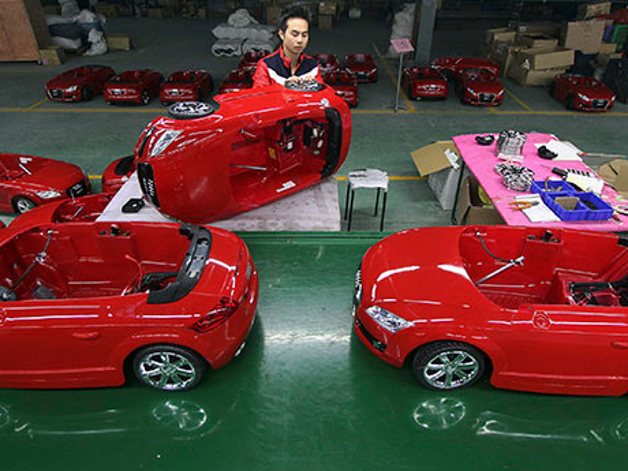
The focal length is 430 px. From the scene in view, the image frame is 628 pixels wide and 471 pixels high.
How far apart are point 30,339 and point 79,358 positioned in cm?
29

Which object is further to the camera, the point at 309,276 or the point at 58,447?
the point at 309,276

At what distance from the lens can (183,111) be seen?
146 inches

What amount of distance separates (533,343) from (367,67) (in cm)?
1104

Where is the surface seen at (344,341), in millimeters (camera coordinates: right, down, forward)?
(225, 794, 3241)

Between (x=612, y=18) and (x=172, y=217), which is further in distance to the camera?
(x=612, y=18)

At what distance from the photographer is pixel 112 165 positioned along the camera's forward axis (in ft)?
20.9

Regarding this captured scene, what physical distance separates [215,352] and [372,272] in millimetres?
1195

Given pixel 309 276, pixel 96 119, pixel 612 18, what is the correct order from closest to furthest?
pixel 309 276 < pixel 96 119 < pixel 612 18

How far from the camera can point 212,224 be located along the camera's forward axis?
14.6 ft

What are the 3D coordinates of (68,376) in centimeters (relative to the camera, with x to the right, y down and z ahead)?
(-153, 87, 264)

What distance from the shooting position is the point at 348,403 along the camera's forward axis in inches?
111

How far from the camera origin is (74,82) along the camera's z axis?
34.7 feet

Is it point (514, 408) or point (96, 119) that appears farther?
point (96, 119)

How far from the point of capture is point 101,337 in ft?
8.21

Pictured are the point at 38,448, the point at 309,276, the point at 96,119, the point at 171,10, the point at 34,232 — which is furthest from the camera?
the point at 171,10

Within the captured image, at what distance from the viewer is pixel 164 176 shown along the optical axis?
145 inches

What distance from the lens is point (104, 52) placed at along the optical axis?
15.5 meters

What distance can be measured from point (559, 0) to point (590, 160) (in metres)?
18.3

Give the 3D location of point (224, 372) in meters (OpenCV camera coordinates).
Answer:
(-0.63, 0.95, 2.99)

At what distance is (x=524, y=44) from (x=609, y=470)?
552 inches

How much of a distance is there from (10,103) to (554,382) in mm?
13182

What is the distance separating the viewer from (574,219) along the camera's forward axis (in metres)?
4.37
